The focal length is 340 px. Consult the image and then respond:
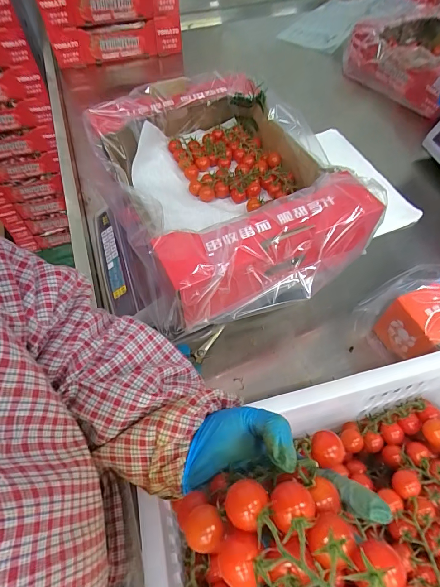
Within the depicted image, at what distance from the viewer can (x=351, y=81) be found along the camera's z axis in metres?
1.052

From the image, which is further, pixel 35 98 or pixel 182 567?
pixel 35 98

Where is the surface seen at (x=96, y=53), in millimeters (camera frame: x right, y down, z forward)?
(-383, -745, 1062)

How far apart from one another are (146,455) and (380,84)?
116.9cm

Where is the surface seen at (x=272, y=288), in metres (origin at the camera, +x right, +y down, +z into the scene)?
(0.062, -0.006, 0.402)

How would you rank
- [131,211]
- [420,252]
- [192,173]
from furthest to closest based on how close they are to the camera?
[420,252] > [192,173] > [131,211]

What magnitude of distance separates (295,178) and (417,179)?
49.5 centimetres

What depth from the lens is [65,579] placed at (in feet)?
0.566

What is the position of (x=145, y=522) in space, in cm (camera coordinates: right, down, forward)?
(-6.6, 20.3, 30.4)

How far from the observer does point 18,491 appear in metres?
0.160

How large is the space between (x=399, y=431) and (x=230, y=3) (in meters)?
1.782

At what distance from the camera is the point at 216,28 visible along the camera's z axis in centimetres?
140.8

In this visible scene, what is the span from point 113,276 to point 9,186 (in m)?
1.094

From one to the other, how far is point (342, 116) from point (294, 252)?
35.22 inches

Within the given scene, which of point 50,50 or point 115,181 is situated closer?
point 115,181

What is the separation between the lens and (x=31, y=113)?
1.168 meters

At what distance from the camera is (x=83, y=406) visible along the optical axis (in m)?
0.267

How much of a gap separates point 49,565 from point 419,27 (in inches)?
57.57

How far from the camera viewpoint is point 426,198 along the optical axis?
0.835m

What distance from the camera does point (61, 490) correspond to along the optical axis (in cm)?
18.9

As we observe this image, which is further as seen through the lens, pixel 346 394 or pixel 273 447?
pixel 346 394

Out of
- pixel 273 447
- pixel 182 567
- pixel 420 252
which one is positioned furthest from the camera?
pixel 420 252

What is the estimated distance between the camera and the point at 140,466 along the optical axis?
26.6 cm
